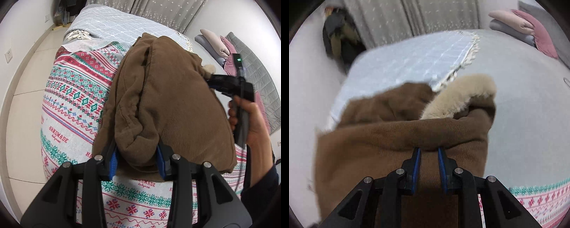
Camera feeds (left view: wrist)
is the patterned blanket seen at (73, 98) further away than 7 cm from cam
Yes or no?
Answer:
yes
How far does the camera sit from the light blue fringed throw seen at (112, 22)?
Answer:
38.4 cm
Find which of the point at (77, 102) and the point at (162, 171) lies farther from the camera.
Answer:
the point at (77, 102)
Give me the difference in range between the point at (214, 142) and the point at (165, 148), the first being farther.
Answer:
3.5 cm
How far does the camera sit from the brown corduroy jacket seen at (175, 104)?
Answer:
12.2 cm
